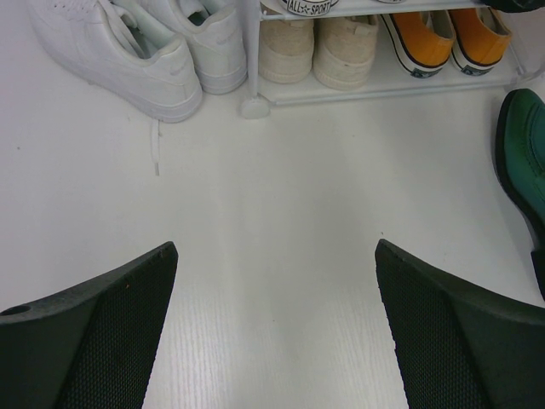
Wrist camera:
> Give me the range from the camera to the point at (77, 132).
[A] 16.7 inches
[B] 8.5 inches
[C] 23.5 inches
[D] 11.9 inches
A
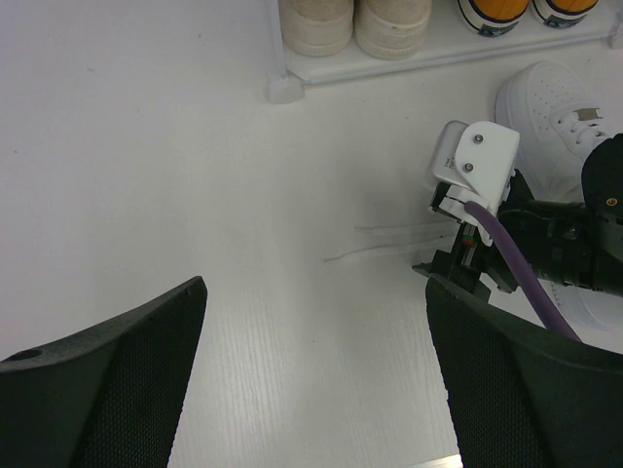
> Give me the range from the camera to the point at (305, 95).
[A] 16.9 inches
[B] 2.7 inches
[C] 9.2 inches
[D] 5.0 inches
A
